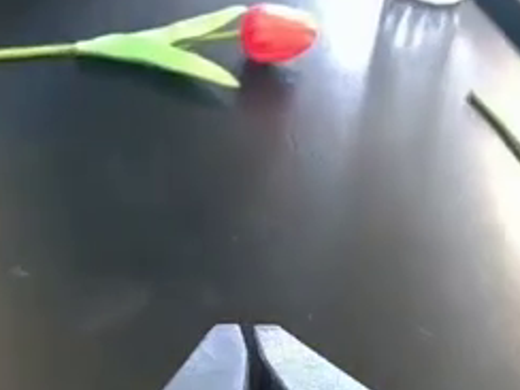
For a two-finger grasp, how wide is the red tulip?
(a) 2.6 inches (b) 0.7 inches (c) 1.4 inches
c
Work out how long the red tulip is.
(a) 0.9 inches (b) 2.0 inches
b
